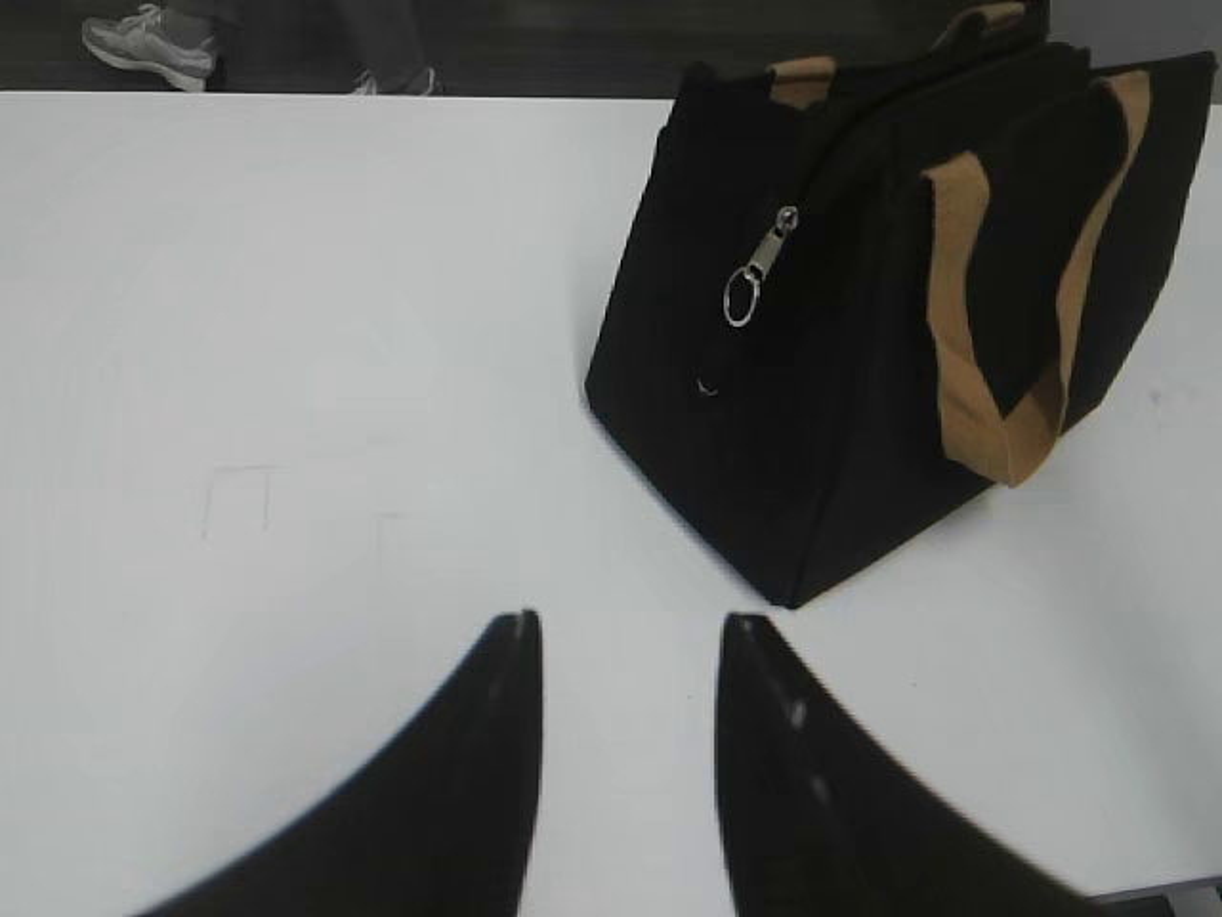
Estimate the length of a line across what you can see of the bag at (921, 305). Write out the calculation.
Physical size ≈ 21.5 cm
Opposite edges: (636, 219), (1119, 365)
Size in the image = √((1119 - 636)² + (365 - 219)²) = 505 px
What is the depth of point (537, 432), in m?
0.477
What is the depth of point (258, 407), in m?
0.476
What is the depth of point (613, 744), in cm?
37.1
